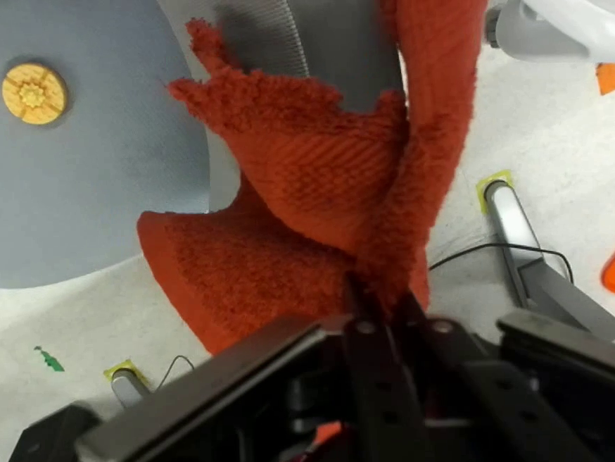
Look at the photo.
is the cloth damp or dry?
can't tell from the photo
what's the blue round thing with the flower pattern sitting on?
it's yellow, not blue, and it's on a grey surface
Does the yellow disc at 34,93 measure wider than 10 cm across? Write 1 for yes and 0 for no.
0
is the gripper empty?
no, it's holding a cloth
